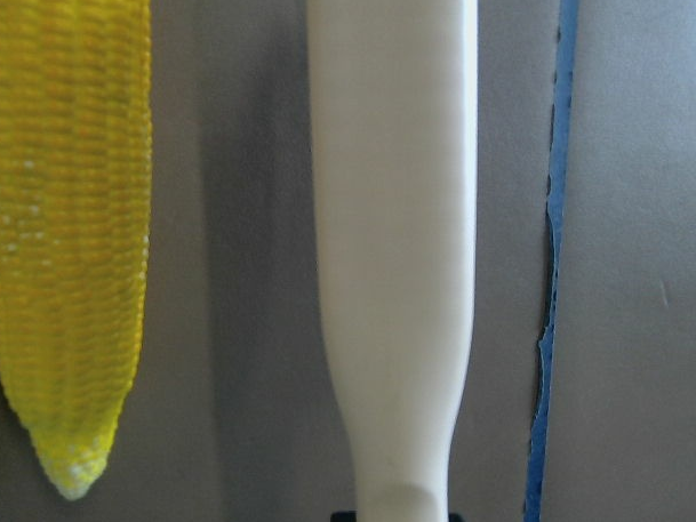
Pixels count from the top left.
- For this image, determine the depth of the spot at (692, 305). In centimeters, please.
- approx. 29.5 cm
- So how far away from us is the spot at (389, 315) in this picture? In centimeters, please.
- approx. 10.7 cm
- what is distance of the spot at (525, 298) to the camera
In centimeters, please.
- approx. 25.8 cm
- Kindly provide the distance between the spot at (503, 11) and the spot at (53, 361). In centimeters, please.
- approx. 22.2 cm
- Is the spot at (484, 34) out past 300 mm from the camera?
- no
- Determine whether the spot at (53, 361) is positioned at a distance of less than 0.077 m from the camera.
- no
